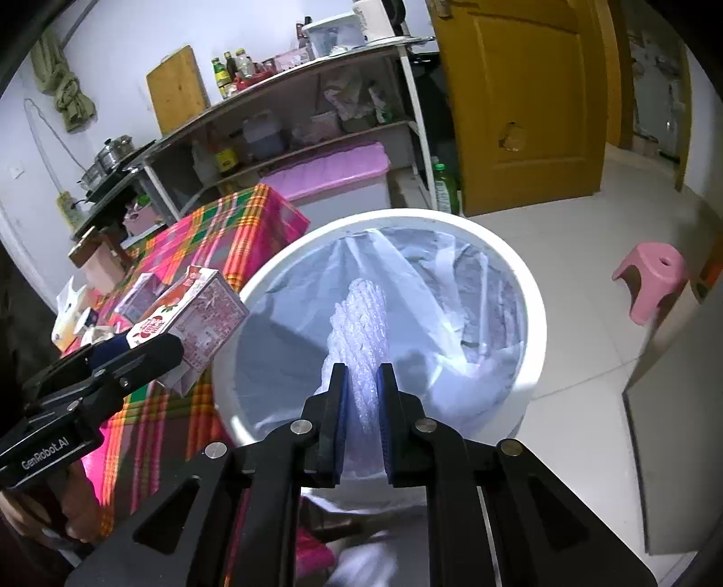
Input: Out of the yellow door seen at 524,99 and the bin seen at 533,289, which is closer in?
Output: The bin
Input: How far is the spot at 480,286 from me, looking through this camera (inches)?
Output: Roughly 9.0 in
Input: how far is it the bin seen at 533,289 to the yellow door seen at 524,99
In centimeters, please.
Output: Roughly 100.6 cm
